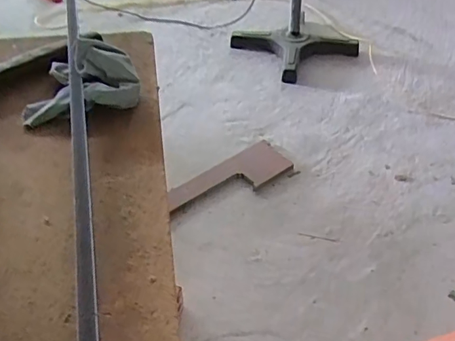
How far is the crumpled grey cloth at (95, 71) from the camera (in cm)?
69.5
